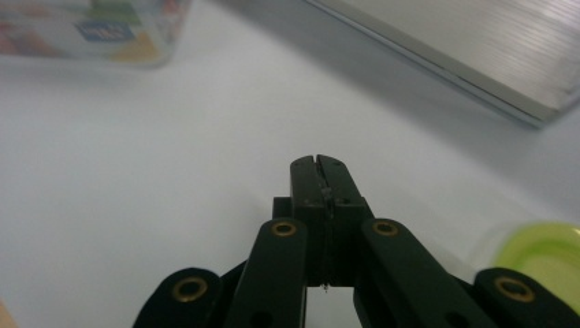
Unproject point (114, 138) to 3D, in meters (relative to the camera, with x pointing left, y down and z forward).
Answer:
(0.105, -0.015, 0.176)

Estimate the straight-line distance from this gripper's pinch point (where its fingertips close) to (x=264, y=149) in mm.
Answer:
64

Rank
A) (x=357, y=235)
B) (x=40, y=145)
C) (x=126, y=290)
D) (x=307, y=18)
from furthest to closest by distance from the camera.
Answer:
(x=307, y=18), (x=40, y=145), (x=126, y=290), (x=357, y=235)

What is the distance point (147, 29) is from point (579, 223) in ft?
0.831

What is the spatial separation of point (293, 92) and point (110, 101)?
0.116 metres

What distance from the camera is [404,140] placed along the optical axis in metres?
0.170

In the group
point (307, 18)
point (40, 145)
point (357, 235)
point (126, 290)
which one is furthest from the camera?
point (307, 18)

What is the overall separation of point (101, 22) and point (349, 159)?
158mm

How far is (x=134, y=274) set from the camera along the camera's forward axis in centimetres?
14.4

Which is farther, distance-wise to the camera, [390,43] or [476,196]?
[390,43]

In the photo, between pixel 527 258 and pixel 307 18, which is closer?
pixel 527 258

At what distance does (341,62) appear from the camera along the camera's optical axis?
0.195 metres

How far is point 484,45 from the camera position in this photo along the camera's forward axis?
0.179 meters

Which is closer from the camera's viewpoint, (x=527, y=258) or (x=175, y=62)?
(x=527, y=258)

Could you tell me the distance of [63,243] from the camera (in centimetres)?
15.1

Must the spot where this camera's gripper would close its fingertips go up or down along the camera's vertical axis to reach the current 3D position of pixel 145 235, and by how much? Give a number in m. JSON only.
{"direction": "down", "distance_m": 0.030}

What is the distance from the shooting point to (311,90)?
7.34 inches

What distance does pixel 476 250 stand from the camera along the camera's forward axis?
0.144 meters

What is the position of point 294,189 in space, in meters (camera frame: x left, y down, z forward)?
(-0.002, 0.008, 0.089)

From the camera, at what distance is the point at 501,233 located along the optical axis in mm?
147

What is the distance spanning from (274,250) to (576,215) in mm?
171

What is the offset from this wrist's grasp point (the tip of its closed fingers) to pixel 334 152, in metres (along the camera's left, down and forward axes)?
(-0.017, -0.013, 0.056)

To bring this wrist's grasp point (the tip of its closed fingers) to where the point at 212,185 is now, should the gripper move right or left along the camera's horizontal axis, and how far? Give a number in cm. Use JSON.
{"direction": "left", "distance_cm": 5.1}

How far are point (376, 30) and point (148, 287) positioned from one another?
0.200m

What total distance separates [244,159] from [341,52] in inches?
3.89

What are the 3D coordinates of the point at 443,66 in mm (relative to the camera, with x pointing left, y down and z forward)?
(-94, -59, 180)

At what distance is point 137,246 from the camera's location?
0.150 metres
